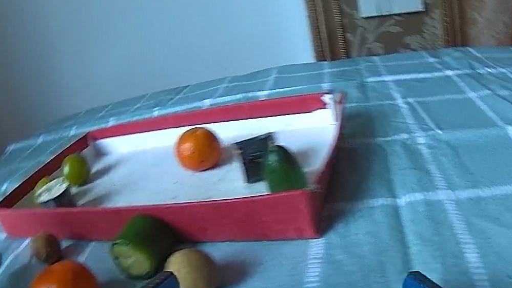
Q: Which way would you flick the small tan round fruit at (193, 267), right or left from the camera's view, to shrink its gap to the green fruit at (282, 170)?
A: right
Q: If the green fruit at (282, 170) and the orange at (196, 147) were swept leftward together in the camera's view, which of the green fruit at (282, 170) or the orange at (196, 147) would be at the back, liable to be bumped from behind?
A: the green fruit
